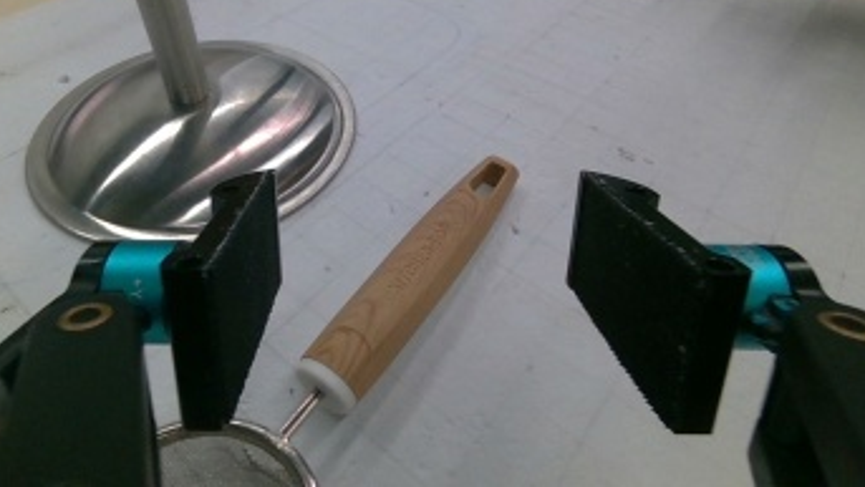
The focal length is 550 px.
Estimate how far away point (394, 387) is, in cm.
17.1
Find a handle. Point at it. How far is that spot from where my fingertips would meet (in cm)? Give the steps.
Where the fingertips would meet: at (420, 220), depth ~ 11.4 cm
Handle: at (359, 341), depth ~ 15.9 cm
Forward = object depth - fingertip depth = 15.9 - 11.4 = 4.5 cm
Right of the fingertips ~ -1.4 cm
Down from the fingertips ~ 3.8 cm
Straight-line distance = sqrt(forward**2 + right**2 + down**2) = sqrt(4.5**2 + (-1.4)**2 + 3.8**2) = 6.1 cm
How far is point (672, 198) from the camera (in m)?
0.230
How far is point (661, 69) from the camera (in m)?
0.300
